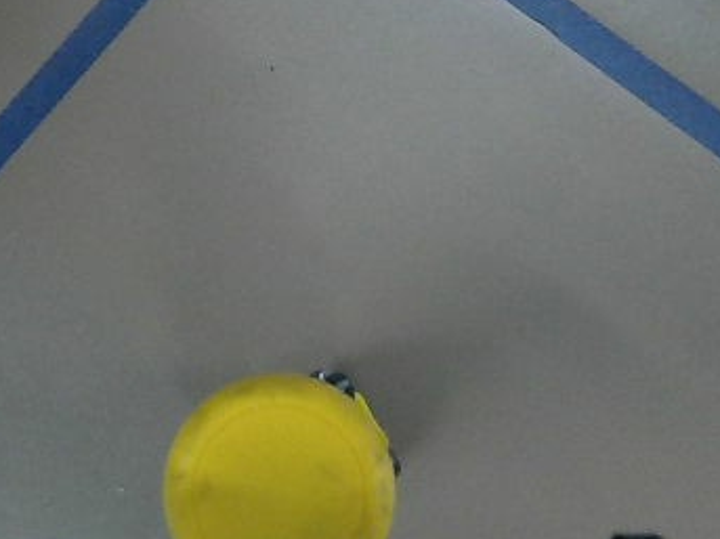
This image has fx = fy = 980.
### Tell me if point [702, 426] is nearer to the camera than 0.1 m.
no

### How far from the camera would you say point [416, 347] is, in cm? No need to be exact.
24 cm

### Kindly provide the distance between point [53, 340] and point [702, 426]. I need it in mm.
159 mm

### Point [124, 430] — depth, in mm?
237 mm

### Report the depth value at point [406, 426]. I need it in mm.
240 mm

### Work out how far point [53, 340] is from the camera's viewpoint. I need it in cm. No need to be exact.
24 cm

